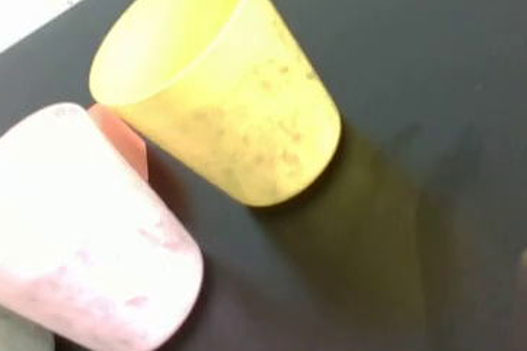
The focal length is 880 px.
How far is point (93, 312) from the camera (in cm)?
31.0
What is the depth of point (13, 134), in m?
0.352
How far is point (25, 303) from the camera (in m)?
0.302
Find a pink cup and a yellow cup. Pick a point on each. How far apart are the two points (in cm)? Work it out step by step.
Pink cup: pixel (53, 230), depth ~ 28.6 cm
Yellow cup: pixel (198, 64), depth ~ 29.1 cm
Gap in the image plane ~ 7.2 cm
Depth gap = 29.1 - 28.6 = 0.5 cm
Straight-line distance = sqrt(gap in the image plane**2 + depth gap**2) = sqrt(7.2**2 + 0.5**2) = 7.2 cm
